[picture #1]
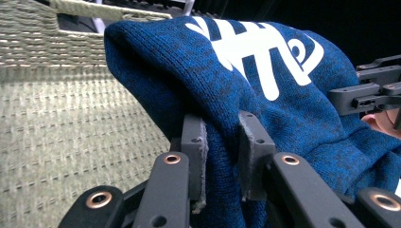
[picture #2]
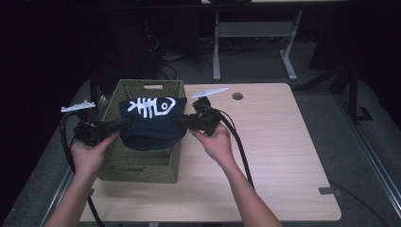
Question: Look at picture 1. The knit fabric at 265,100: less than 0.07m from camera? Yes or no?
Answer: No

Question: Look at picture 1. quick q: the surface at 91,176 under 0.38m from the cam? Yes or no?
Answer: Yes

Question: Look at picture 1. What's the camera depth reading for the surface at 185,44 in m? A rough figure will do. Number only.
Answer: 0.09

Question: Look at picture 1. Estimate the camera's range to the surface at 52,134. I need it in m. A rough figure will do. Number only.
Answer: 0.27

